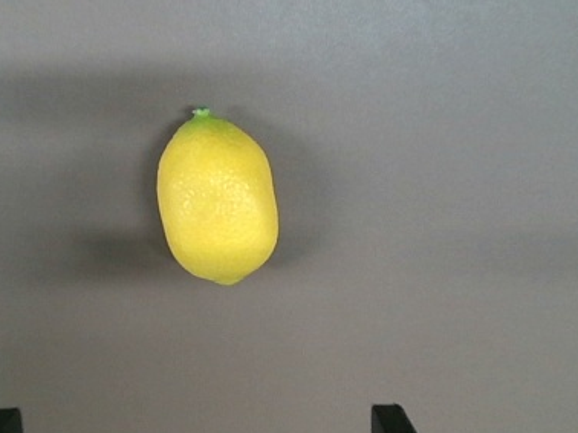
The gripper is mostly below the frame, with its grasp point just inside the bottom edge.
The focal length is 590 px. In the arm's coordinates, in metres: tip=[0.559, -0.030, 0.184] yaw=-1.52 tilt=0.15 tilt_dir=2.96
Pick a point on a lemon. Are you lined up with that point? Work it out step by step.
Lemon: at (217, 199)
Spot straight below the gripper: (221, 253)
Gap right in the image ~ -0.001 m
Gap up in the image ~ 0.027 m
Image right, in the arm's axes = (cos(yaw), sin(yaw)) = (cos(-1.52), sin(-1.52)) = (0.051, -0.999)
Image up, in the arm's axes = (-sin(yaw), cos(yaw)) = (0.999, 0.051)
Move = gap right * image right + gap up * image up = -0.001 * (0.051, -0.999) + 0.027 * (0.999, 0.051) = (0.027, 0.002) m
Target = tip + move = (0.559, -0.030) + (0.027, 0.002) = (0.586, -0.028) m
Distance to move = sqrt(0.027**2 + 0.002**2) = 0.027 m
Lined up (within 0.02 m)? 0.027 >= 0.02, so no
